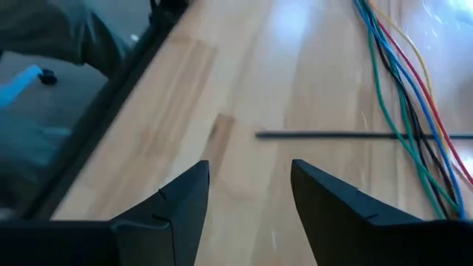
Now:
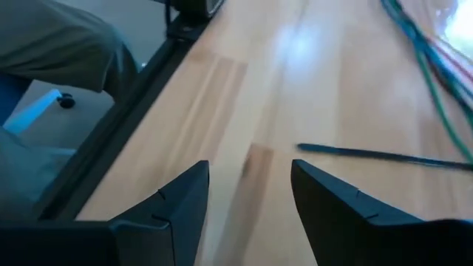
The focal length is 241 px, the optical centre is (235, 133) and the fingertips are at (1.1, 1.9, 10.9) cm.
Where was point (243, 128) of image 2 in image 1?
[212, 101]
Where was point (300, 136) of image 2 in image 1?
[257, 117]
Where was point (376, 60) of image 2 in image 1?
[333, 44]
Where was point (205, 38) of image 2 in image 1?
[183, 23]
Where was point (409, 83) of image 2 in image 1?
[356, 64]
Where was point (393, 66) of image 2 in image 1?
[346, 50]
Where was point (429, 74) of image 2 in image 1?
[375, 56]
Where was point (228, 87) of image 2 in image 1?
[201, 68]
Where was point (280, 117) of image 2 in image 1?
[243, 94]
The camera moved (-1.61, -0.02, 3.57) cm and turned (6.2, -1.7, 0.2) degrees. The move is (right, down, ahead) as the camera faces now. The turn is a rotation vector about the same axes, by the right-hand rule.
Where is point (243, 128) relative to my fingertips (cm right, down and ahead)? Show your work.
In image 1: (212, 101)
Lens distortion: small
With the camera's turn undone = (212, 101) rotated by (-6.2, 1.7, -0.2) degrees = (219, 127)
Parallax in x = 219 - 243 = -24 px
Pixels from centre = 219 - 235 = -16 px
Depth = (focal length * move right - pixels from centre * move ahead) / parallax = (241 * (-1.61) - (-16) * 3.57) / (-24) = (-388.01 - (-57.12)) / (-24) = -330.89 / (-24) = 13.8 cm
Right of the camera = (x - centre x) * depth / focal length = (243 - 235) * 13.8 / 241 = 0.5 cm
Down from the camera = (y - centre y) * depth / focal length = (128 - 133) * 13.8 / 241 = -0.3 cm
From the fingertips = (right, down, depth) - fingertips = (0.5, -0.3, 13.8) - (1.1, 1.9, 10.9) = (-0.6, -2.2, 2.9) cm
Between the fingers? no
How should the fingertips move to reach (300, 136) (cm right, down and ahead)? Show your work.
In image 1: (257, 117)
Lens distortion: small
With the camera's turn undone = (257, 117) rotated by (-6.2, 1.7, -0.2) degrees = (264, 143)
Parallax in x = 264 - 300 = -36 px
Pixels from centre = 264 - 235 = 29 px
Depth = (focal length * move right - pixels from centre * move ahead) / parallax = (241 * (-1.61) - 29 * 3.57) / (-36) = (-388.01 - 103.53) / (-36) = -491.54 / (-36) = 13.7 cm
Right of the camera = (x - centre x) * depth / focal length = (300 - 235) * 13.7 / 241 = 3.7 cm
Down from the camera = (y - centre y) * depth / focal length = (136 - 133) * 13.7 / 241 = 0.2 cm
From the fingertips = (right, down, depth) - fingertips = (3.7, 0.2, 13.7) - (1.1, 1.9, 10.9) = (2.6, -1.7, 2.8) cm
Between the fingers? no
